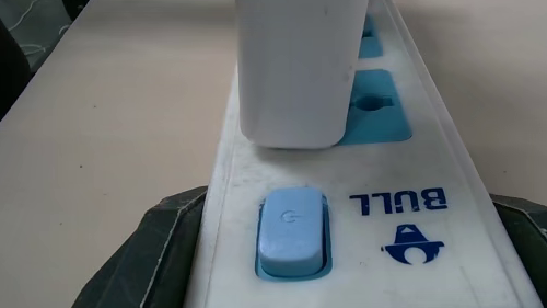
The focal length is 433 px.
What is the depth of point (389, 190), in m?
0.080
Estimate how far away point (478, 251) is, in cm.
6.9
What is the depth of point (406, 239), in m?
0.072
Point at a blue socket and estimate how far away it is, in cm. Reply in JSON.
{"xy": [382, 108], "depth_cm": 10.1}
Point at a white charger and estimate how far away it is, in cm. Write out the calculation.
Location: (303, 20)
Opposite edges: (237, 23), (363, 23)
Span in the image = 363 - 237 = 126 px
Physical span ≈ 2.1 cm
Depth = focal length · physical span / span in the image = 433 · 2.1 / 126 = 7.2 cm
